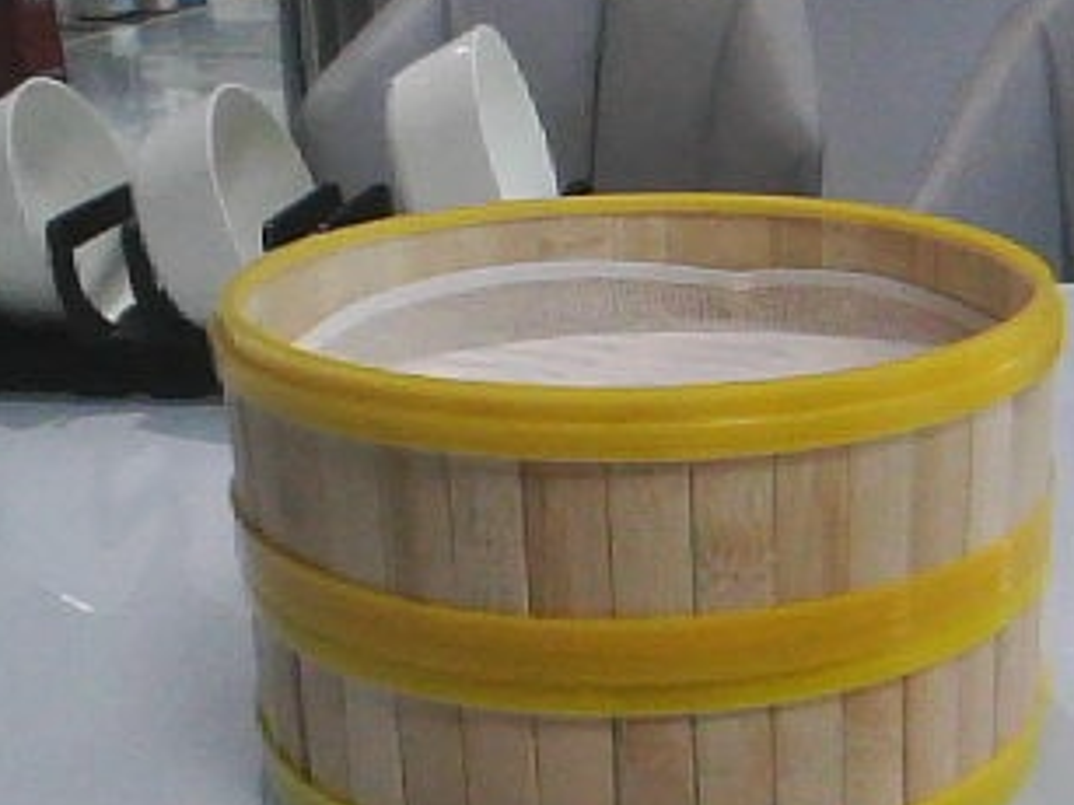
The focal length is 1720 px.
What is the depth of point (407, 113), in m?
0.735
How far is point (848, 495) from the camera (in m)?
0.375
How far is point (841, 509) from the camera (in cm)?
37.5
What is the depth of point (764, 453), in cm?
36.3
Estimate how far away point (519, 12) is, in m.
1.579
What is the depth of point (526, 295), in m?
0.547
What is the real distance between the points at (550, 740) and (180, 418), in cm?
44.4
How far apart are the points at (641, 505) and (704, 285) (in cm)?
21.0
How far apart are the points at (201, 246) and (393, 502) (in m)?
0.414
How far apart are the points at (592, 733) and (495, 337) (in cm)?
19.5
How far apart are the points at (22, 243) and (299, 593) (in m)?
0.440
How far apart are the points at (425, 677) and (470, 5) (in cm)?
133.9
